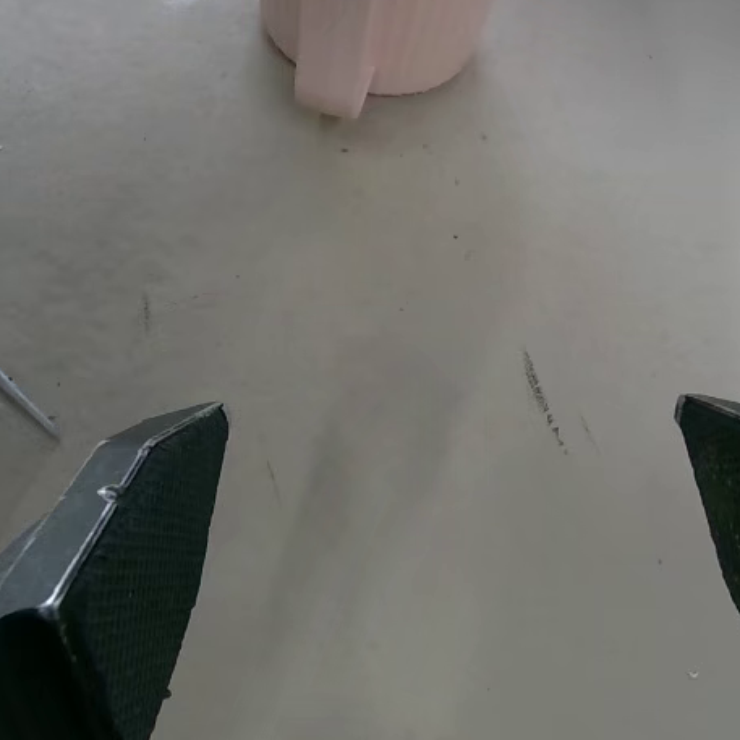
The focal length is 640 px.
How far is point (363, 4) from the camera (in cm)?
15.6
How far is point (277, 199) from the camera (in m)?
0.175
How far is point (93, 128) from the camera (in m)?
0.177
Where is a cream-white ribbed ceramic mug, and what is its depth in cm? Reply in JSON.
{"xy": [394, 36], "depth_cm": 17.3}
